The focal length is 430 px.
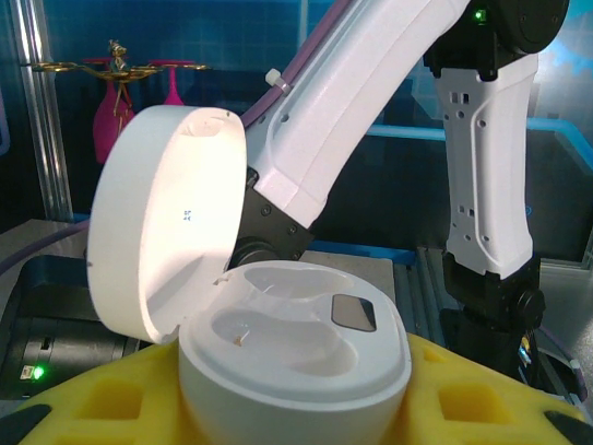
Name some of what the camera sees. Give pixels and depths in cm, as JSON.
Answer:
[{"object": "white charging case", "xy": [294, 372], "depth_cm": 6.0}]

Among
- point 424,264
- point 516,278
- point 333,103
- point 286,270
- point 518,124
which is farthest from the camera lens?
point 424,264

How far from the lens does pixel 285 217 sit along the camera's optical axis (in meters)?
0.236

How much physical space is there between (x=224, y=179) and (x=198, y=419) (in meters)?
0.048

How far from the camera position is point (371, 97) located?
251 millimetres

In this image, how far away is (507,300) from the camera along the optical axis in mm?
403

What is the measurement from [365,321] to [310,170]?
0.170 m

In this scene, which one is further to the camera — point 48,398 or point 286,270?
point 286,270

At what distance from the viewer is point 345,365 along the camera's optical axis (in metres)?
0.065

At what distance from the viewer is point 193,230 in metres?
0.088

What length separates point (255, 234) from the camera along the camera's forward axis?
0.228 metres

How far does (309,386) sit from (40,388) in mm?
194

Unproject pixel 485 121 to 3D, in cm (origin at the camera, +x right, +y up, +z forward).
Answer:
(14.3, 7.6, 32.1)

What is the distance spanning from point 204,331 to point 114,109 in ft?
2.332

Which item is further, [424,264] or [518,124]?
[424,264]

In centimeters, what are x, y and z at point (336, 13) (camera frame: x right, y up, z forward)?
(2.4, 12.6, 25.2)

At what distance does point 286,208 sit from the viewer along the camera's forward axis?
236 millimetres

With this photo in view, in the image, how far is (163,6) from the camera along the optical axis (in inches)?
27.96
